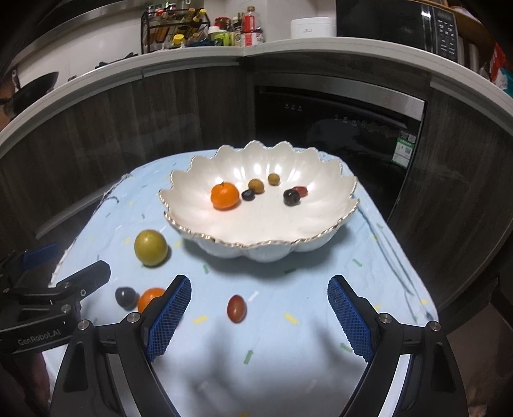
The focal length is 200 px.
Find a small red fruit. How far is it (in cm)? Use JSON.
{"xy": [237, 308], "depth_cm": 18.2}
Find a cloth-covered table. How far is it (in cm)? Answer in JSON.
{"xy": [384, 256], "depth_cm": 23.4}
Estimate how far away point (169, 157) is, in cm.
52.3
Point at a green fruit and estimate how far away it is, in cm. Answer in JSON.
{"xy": [150, 243], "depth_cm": 22.3}
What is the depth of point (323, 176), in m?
0.327
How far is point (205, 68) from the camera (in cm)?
52.1
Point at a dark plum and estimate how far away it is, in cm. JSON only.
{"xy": [125, 296], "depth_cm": 17.8}
